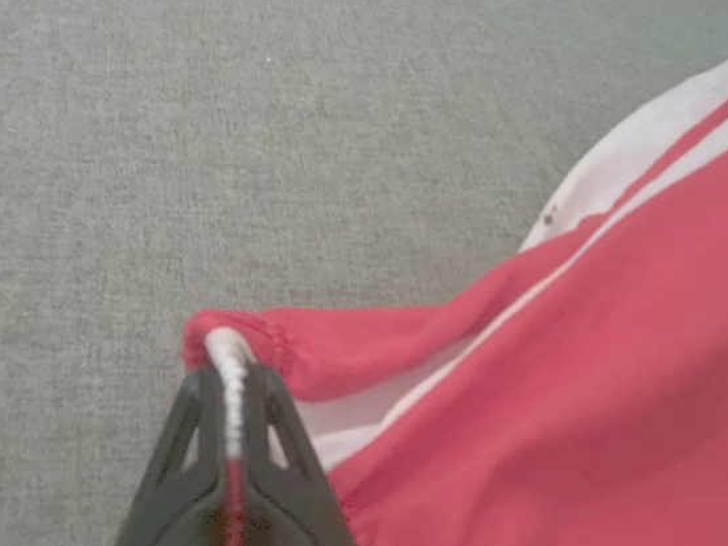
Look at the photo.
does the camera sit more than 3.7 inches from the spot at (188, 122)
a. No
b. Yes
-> b.
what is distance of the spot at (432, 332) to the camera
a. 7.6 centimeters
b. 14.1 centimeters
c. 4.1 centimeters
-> b.
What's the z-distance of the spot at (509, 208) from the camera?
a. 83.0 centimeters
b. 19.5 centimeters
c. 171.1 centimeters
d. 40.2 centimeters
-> b.
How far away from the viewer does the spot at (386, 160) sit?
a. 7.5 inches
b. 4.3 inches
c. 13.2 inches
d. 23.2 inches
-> a.
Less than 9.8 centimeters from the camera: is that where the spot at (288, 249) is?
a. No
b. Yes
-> a.
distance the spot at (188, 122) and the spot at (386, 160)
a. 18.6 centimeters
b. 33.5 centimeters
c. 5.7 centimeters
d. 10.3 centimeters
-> c.
